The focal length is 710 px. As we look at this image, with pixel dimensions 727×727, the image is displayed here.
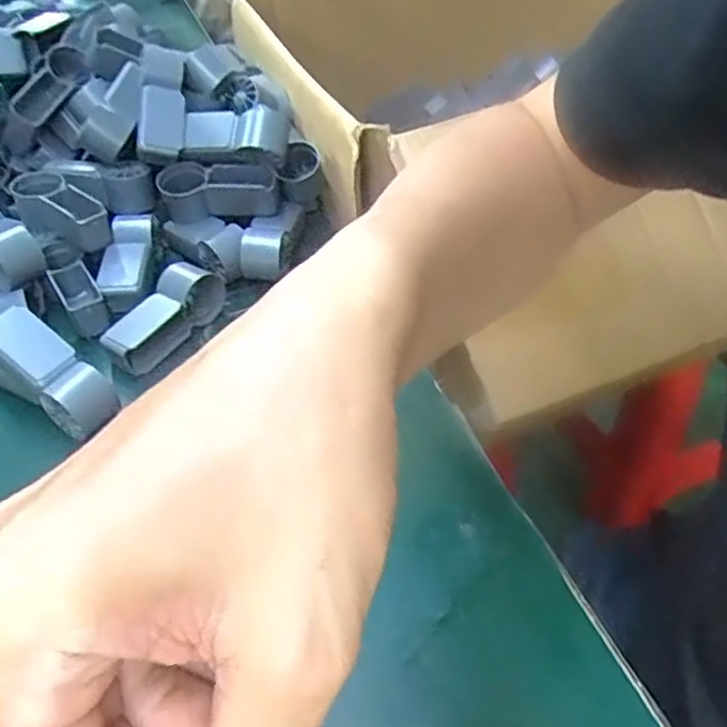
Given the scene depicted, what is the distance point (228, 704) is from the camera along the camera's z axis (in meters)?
0.143

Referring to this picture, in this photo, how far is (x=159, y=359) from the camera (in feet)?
1.635

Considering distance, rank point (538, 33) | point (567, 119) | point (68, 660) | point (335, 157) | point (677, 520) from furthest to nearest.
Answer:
point (538, 33)
point (335, 157)
point (677, 520)
point (567, 119)
point (68, 660)

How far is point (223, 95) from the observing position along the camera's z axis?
620mm

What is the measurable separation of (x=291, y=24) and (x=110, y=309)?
1.775 feet

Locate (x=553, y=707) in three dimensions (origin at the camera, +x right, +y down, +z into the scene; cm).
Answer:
(8.5, 15.4, 31.8)

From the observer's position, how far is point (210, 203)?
1.869 feet

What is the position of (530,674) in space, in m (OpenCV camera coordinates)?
(0.077, 0.144, 0.328)

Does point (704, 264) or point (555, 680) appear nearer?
point (555, 680)

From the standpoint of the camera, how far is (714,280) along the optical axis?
52.6 cm

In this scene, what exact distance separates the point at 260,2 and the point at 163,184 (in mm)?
392

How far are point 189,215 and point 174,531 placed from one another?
0.481 m

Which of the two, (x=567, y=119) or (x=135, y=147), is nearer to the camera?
(x=567, y=119)

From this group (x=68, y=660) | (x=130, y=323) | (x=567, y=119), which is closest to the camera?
(x=68, y=660)

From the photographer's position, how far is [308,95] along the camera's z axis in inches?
22.69

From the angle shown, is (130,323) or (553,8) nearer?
(130,323)

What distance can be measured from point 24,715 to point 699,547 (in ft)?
1.025

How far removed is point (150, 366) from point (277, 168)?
192 millimetres

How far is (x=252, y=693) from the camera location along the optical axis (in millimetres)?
140

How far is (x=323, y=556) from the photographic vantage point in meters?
0.141

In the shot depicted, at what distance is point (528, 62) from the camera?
1073 millimetres

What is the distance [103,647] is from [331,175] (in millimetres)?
489

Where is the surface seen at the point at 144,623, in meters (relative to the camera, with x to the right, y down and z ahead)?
(-0.042, 0.050, 0.135)
